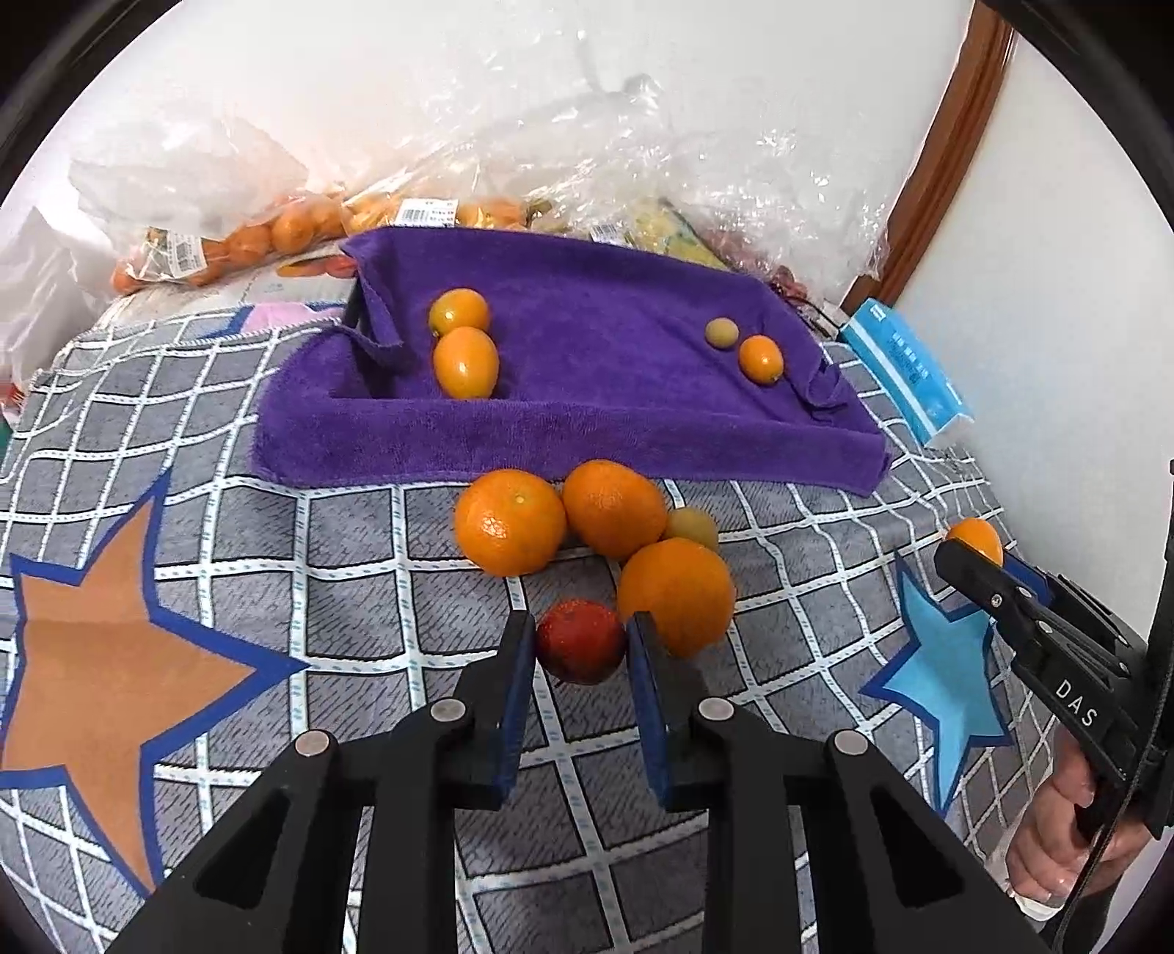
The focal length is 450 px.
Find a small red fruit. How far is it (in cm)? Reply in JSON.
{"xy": [580, 643], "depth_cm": 11.0}
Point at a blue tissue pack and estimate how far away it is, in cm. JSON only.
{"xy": [931, 405], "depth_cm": 31.7}
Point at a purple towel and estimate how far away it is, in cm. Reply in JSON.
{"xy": [609, 365], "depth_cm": 26.2}
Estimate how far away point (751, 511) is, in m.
0.23
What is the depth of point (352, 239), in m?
0.24
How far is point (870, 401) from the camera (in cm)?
34.3
